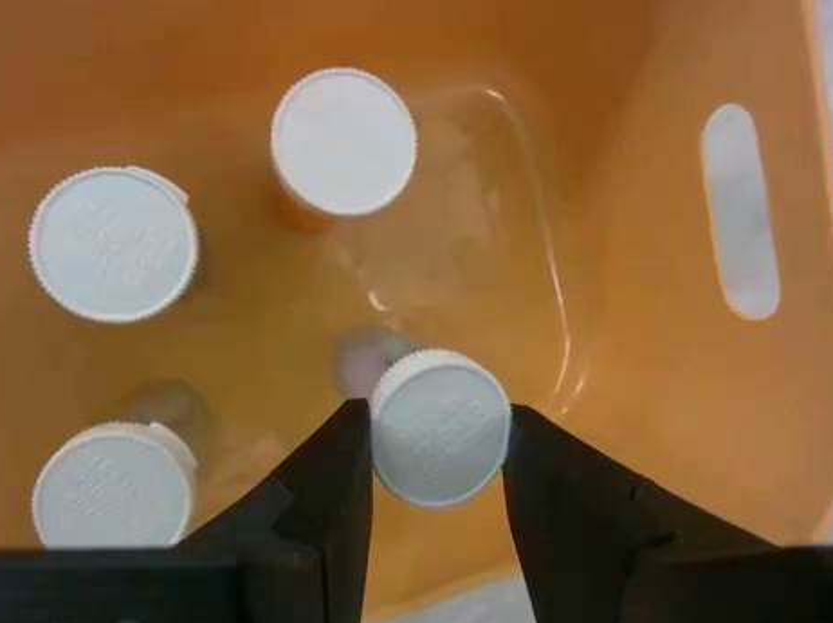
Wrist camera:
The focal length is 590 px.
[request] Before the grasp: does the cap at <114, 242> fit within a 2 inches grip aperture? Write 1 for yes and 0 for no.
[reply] 1
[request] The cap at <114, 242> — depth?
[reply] 3.9 inches
